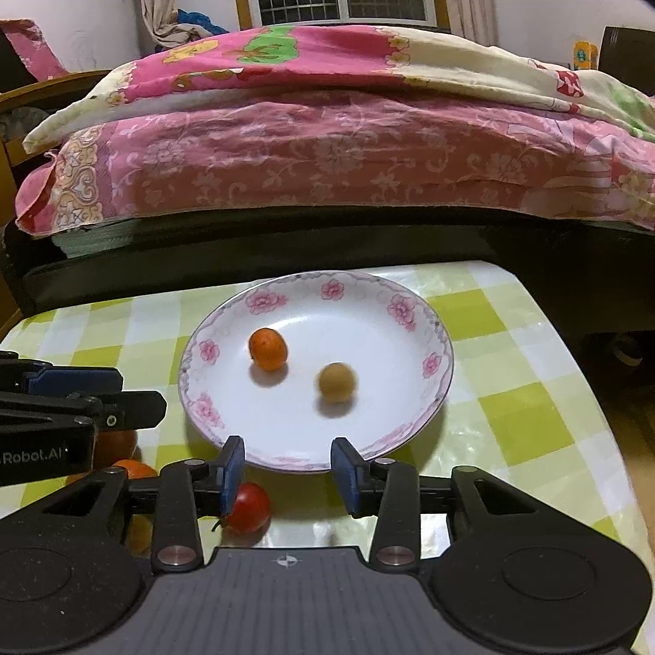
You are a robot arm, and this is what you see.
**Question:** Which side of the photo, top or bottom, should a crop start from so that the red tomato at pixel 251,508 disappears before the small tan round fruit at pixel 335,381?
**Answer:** bottom

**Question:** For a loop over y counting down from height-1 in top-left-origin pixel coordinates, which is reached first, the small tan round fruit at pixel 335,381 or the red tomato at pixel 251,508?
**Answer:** the red tomato

